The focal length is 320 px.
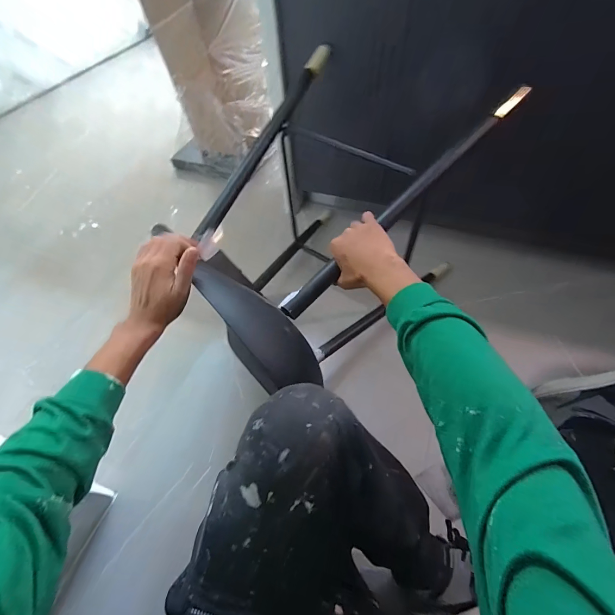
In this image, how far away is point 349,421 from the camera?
0.377m

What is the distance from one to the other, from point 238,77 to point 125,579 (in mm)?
1510

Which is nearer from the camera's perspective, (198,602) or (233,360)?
(198,602)

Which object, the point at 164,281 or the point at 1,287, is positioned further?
the point at 1,287

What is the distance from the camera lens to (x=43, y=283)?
1.028 meters

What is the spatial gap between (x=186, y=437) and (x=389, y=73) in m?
1.020

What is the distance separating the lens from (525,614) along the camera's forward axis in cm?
18.9

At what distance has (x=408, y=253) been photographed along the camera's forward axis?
712mm

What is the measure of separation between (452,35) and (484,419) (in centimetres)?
87.1

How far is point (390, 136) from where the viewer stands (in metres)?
0.892

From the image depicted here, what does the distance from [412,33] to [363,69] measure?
0.420 ft

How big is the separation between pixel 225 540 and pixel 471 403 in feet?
1.031

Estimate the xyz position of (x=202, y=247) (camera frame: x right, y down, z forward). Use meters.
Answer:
(-0.200, -0.115, 0.612)

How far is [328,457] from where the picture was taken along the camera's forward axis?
1.112 ft

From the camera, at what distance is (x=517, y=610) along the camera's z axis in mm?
193

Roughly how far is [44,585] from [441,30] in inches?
43.94

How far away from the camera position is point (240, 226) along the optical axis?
43.28 inches

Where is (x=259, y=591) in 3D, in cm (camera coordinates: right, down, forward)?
(-5.7, 33.7, 38.0)

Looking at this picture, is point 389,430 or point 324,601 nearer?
point 324,601

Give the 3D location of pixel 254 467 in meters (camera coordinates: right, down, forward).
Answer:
(-0.056, 0.168, 0.337)

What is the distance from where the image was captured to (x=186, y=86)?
112.6cm

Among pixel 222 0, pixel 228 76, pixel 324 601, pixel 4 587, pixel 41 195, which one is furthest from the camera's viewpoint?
pixel 41 195

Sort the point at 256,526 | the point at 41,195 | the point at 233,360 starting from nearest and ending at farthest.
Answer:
the point at 256,526, the point at 233,360, the point at 41,195
